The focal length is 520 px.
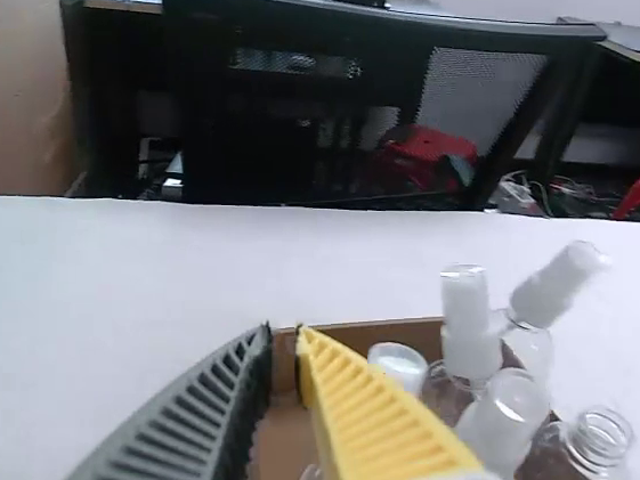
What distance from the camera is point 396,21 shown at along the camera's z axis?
0.602 metres

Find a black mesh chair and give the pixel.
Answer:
[381, 90]

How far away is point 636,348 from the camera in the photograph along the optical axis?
38.3 cm

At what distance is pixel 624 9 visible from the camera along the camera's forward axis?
1969mm

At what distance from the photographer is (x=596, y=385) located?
35.2 centimetres

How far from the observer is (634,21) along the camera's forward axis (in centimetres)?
199.4

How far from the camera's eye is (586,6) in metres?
1.955

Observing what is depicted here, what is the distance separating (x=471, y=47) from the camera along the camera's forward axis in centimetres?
63.3

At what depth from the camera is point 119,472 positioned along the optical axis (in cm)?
8.0
